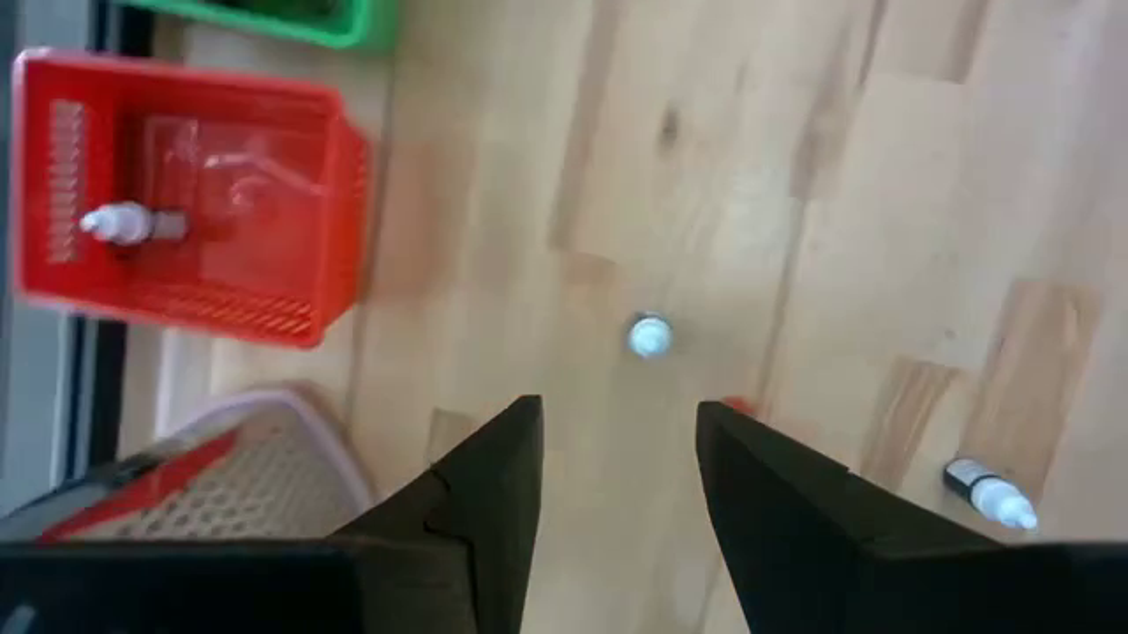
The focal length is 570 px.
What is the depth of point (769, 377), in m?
0.285
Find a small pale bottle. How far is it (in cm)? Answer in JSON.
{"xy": [649, 335], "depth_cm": 25.4}
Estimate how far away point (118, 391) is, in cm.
32.8
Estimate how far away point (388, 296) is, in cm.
30.3
